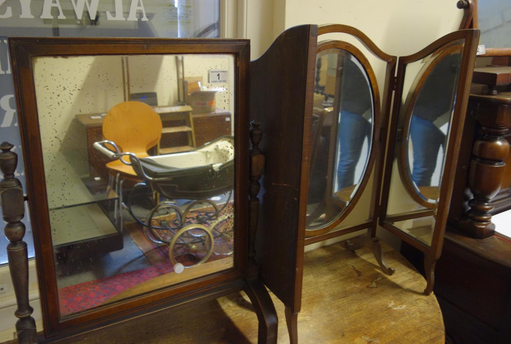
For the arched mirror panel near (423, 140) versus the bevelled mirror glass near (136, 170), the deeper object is the arched mirror panel.
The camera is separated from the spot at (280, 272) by 1199 mm.
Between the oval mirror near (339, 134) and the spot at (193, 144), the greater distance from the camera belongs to the oval mirror near (339, 134).
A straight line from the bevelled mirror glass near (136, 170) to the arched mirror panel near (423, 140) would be 726 mm long.
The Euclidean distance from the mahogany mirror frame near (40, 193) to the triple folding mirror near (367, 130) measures 748 mm.
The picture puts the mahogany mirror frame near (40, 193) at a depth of 1041 mm.
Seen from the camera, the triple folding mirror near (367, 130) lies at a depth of 1416 mm.
